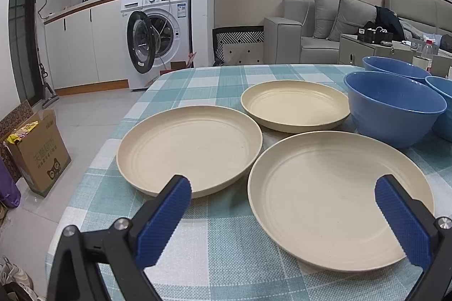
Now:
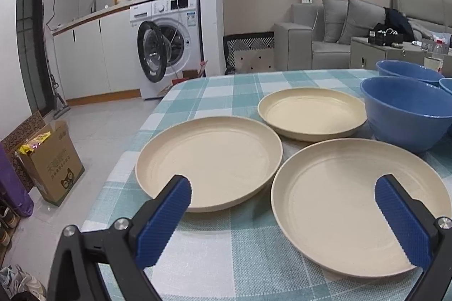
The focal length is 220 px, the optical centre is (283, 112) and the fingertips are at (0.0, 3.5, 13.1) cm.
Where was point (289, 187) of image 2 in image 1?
[267, 177]
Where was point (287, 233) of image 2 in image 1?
[263, 224]
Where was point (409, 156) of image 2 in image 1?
[393, 152]
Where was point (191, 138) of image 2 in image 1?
[173, 126]
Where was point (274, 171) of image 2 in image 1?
[253, 161]
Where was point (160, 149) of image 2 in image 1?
[142, 137]
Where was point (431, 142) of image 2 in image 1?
[415, 138]
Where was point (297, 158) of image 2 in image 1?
[277, 148]
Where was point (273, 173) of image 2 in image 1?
[251, 163]
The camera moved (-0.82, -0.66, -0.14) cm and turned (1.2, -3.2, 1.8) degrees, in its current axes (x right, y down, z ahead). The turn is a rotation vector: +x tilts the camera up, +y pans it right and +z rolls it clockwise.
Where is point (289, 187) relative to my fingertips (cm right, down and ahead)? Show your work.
Same point in image 1: (267, 177)
Lens distortion: small
With the camera's turn undone = (267, 177) rotated by (-1.2, 3.2, -1.8) degrees = (281, 182)
Disparity in x = 281 - 289 = -8 px, too small to triangulate
Estimated depth ≈ 23.2 cm
Right of the camera ≈ 0.7 cm
Down from the camera ≈ 8.2 cm
From the fingertips = (right, down, depth) - fingertips = (0.7, 8.2, 23.2) - (0.0, 3.5, 13.1) = (0.7, 4.7, 10.1) cm
If I closed now, would that point be between the fingertips? no
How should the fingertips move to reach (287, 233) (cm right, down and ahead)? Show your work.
Same point in image 1: (263, 224)
Lens distortion: too large to triangulate
Estimated depth ≈ 15.9 cm
Right of the camera ≈ 0.3 cm
Down from the camera ≈ 9.9 cm
From the fingertips = (right, down, depth) - fingertips = (0.3, 9.9, 15.9) - (0.0, 3.5, 13.1) = (0.3, 6.4, 2.8) cm
If I closed now, would that point be between the fingertips? no
